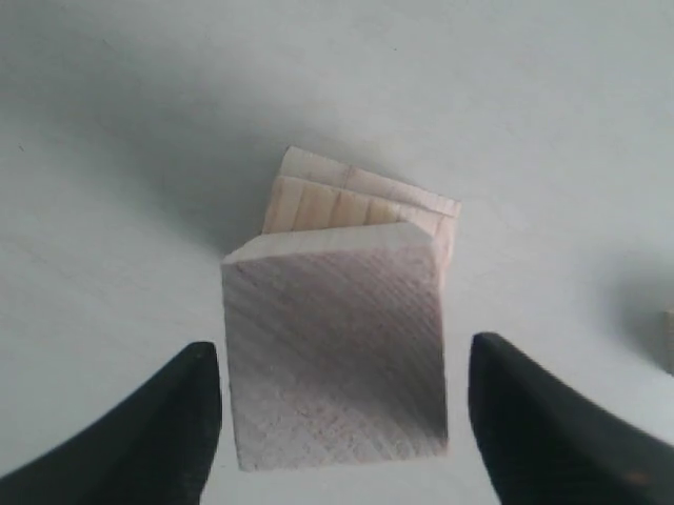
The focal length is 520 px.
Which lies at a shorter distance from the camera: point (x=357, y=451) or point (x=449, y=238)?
point (x=357, y=451)

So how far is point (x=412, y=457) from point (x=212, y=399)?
4.7cm

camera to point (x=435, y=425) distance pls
11.7cm

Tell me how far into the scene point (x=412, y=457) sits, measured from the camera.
11.9cm

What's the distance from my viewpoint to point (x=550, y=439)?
8.0cm

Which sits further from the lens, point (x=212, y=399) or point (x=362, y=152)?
point (x=362, y=152)

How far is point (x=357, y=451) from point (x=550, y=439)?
5.2cm

